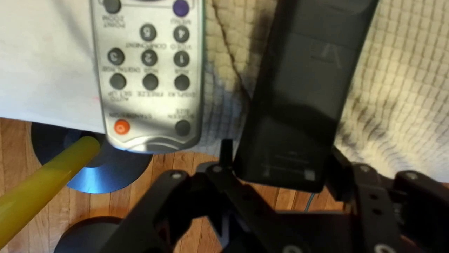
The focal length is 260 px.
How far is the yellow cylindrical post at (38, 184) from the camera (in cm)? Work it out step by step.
True size ~ 6.1 cm
Endpoints: (29, 175), (52, 198)
Size in the image = sqrt((52 - 29)**2 + (198 - 175)**2) = 33 px
Depth = focal length * true size / size in the image = 260 * 6.1 / 33 = 48.1 cm
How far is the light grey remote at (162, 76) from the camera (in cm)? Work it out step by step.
True size ~ 4.8 cm
Endpoints: (98, 76), (202, 76)
Size in the image = 202 - 98 = 104 px
Depth = focal length * true size / size in the image = 260 * 4.8 / 104 = 12.0 cm
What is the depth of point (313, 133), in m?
0.138
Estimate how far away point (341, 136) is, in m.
0.178
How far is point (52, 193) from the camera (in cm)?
50.9
